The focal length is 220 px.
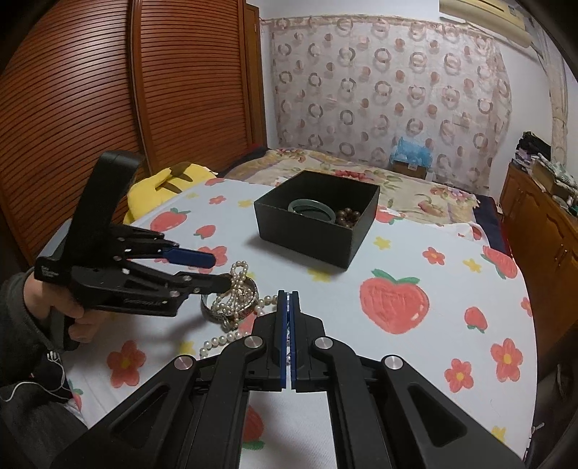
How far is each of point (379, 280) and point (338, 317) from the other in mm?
69

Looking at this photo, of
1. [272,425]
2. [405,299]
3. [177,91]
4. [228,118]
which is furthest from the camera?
[228,118]

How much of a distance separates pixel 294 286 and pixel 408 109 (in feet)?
6.631

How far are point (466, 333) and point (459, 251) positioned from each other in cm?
14.3

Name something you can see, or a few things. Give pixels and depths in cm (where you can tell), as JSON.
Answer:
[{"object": "flowered bed", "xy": [415, 188], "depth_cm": 106.1}, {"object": "pearls", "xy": [235, 289]}]

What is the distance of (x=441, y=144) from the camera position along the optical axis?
4.822 ft

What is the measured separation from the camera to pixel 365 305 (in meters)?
0.209

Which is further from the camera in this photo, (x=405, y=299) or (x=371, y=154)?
(x=371, y=154)

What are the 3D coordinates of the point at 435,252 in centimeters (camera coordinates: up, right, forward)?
(-1.3, 20.3, 26.0)

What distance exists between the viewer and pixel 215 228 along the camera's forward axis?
336 millimetres

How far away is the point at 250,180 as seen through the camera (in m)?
1.054

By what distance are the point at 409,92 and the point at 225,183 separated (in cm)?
188.2

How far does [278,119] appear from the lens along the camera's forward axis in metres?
2.135

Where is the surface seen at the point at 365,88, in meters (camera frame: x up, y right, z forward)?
(1.375, 0.683, 1.542)

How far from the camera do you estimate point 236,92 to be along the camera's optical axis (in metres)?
1.079

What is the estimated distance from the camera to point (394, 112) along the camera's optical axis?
1554mm

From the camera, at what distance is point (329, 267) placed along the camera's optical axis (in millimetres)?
256
